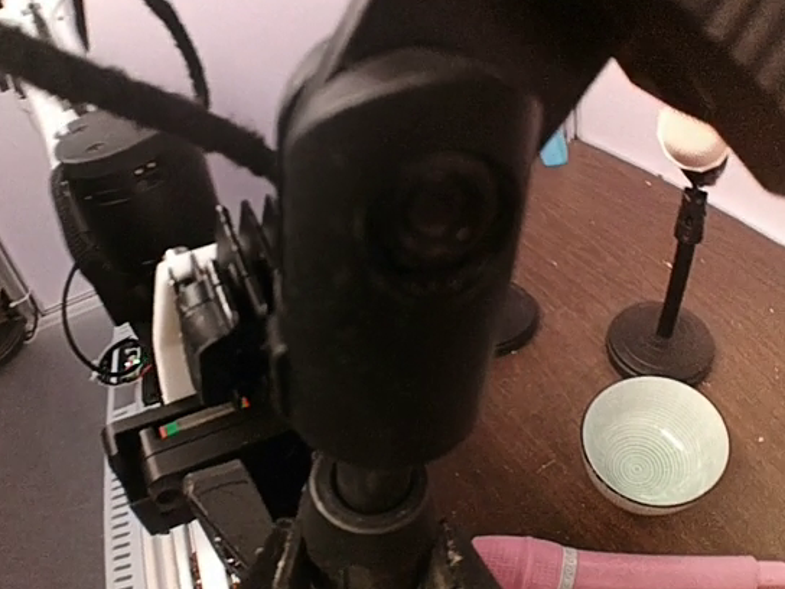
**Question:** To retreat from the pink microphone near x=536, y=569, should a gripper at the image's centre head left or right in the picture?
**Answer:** left

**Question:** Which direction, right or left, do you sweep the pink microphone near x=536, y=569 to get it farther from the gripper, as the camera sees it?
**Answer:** right

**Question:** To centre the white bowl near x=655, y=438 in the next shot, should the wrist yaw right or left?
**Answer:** right

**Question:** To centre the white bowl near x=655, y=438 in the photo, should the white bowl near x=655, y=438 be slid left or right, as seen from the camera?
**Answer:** left

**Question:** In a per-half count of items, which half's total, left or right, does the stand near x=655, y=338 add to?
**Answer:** right

